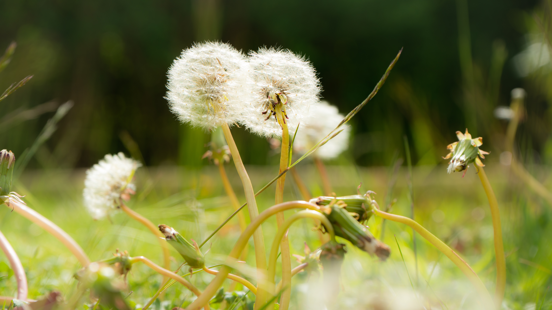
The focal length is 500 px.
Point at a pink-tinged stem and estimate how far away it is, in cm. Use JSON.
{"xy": [52, 230], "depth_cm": 25.4}
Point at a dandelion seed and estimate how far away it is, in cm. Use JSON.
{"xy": [280, 91], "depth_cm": 22.4}
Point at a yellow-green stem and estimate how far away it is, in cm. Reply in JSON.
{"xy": [252, 214], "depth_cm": 21.4}
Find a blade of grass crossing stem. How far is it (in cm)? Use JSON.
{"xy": [322, 140], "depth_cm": 21.3}
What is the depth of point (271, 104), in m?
0.221
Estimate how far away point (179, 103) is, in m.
0.236
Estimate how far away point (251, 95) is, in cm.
22.5
